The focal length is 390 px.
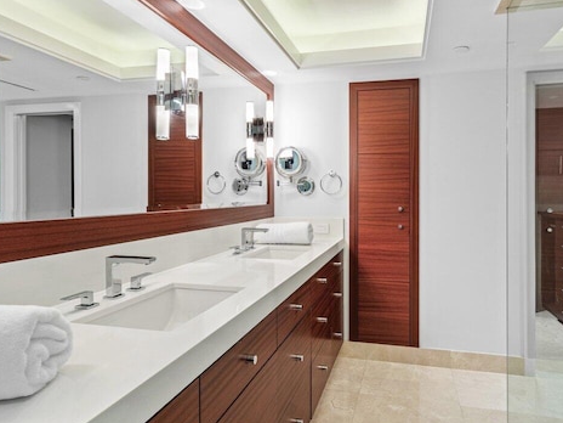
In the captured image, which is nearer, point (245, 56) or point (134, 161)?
point (134, 161)

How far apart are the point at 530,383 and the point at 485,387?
601 mm

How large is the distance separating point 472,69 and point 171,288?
97.9 inches

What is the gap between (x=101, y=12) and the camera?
4.75ft

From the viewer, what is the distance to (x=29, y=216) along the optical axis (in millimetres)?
1218

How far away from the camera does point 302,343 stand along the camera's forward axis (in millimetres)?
1824

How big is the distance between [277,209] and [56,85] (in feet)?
6.56

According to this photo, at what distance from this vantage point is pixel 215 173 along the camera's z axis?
245 centimetres

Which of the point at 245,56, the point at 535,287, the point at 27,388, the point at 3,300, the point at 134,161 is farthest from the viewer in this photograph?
the point at 245,56

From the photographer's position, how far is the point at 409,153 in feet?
9.27

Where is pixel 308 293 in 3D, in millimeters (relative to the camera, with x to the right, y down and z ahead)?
(142, 414, 1948)

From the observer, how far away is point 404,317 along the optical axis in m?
2.87

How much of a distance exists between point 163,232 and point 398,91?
201cm

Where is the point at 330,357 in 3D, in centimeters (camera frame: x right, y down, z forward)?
(32, 95, 248)

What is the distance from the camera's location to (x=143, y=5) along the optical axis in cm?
161

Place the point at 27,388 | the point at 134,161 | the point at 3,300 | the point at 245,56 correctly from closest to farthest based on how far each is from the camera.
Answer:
1. the point at 27,388
2. the point at 3,300
3. the point at 134,161
4. the point at 245,56

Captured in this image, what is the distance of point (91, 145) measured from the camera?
1490 millimetres

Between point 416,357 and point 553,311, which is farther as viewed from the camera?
point 416,357

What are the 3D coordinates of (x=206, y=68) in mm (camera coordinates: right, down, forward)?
(-405, -787, 2175)

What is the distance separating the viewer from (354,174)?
295cm

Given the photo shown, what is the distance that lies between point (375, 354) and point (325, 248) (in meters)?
1.08

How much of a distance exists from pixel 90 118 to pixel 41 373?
1021 millimetres

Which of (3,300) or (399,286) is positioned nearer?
(3,300)
